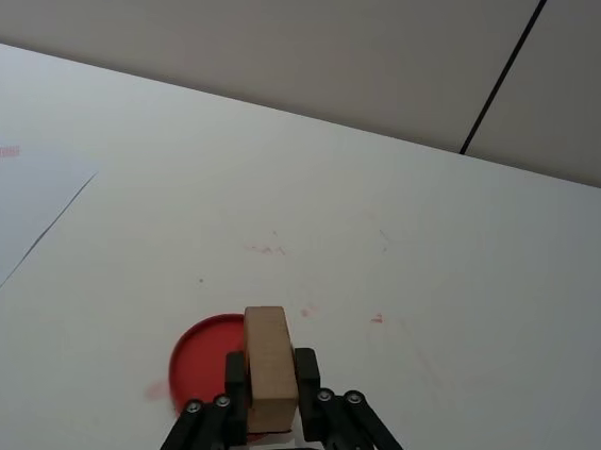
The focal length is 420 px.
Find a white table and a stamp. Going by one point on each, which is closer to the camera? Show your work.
White table: at (399, 245), depth ≈ 29.0 cm
Stamp: at (270, 367), depth ≈ 16.2 cm
Comparison: 16.2 < 29.0
Closer to the camera: stamp
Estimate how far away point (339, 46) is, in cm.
36.8
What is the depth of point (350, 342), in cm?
24.0
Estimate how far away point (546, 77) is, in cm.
34.6
